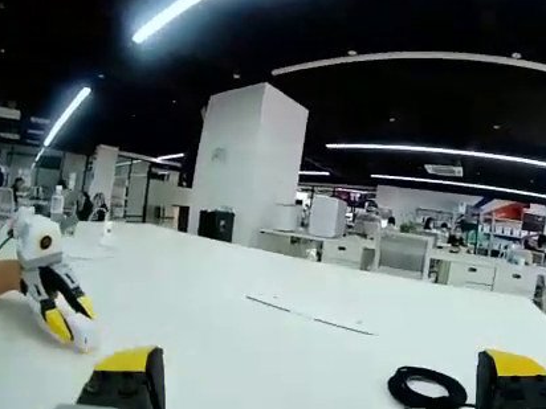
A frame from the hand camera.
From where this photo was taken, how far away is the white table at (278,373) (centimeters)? 29.3 centimeters
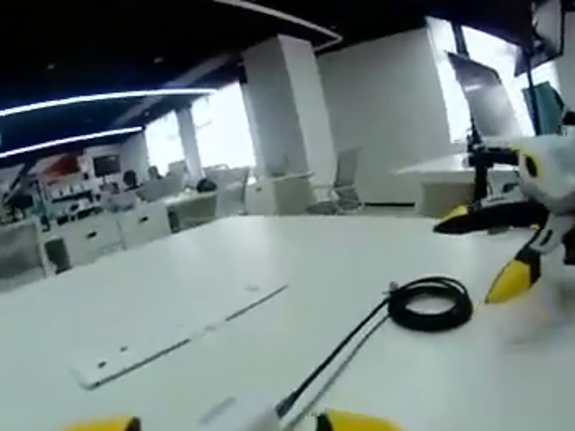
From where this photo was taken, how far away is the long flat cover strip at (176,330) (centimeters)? 36.5 centimeters
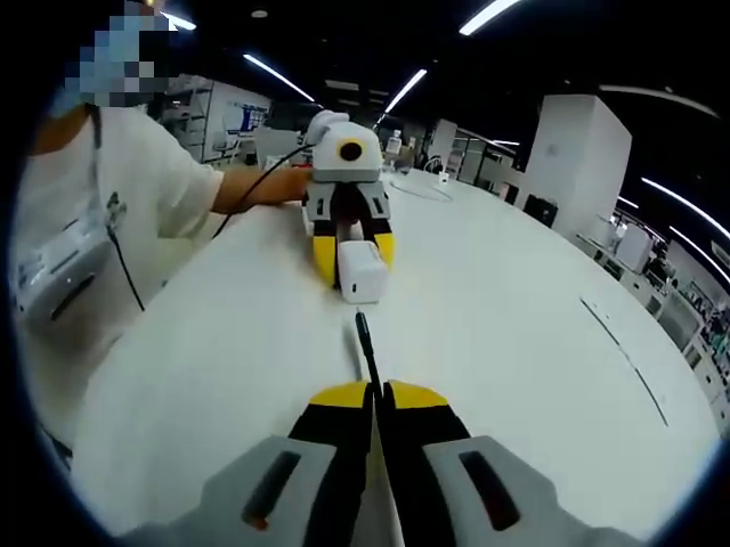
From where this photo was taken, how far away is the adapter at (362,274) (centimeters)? 18.6 centimeters
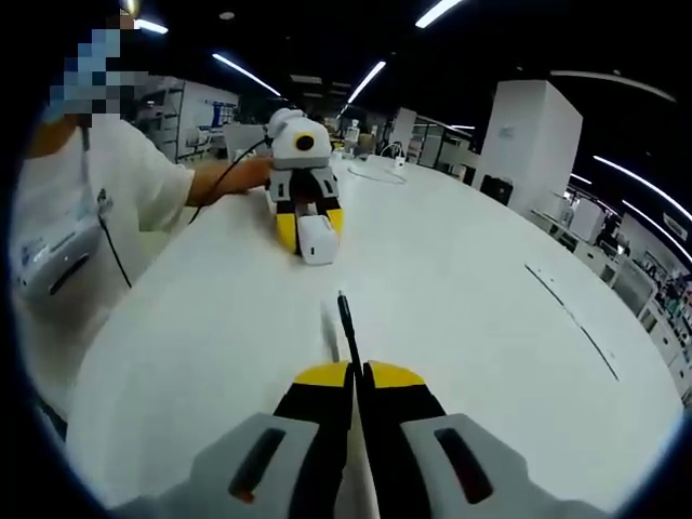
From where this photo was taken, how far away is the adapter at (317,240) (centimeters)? 22.3 centimeters
